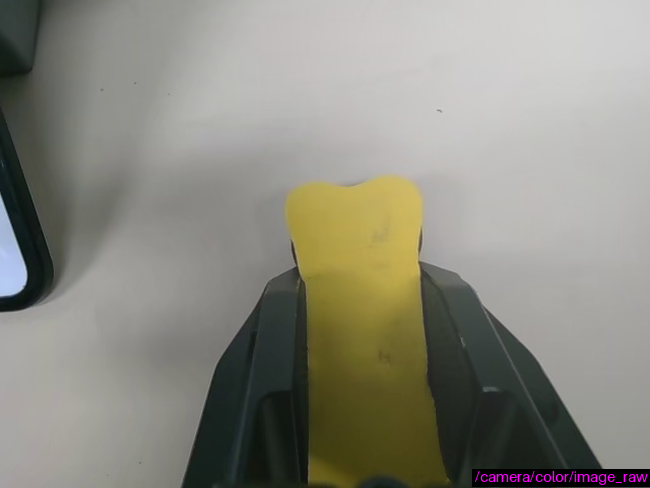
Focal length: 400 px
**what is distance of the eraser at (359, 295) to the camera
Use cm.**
Roughly 8.7 centimetres.

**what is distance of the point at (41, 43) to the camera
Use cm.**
Roughly 11.8 centimetres.

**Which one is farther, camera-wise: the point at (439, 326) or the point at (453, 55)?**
The point at (453, 55).

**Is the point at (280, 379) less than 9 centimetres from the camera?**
Yes.

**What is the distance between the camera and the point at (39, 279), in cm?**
Roughly 9.7 centimetres.

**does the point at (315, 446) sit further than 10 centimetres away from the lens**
No.

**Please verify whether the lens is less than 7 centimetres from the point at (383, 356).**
No.

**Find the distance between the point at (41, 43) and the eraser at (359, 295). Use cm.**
Roughly 12.0 centimetres.

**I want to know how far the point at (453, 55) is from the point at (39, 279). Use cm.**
Roughly 12.8 centimetres.

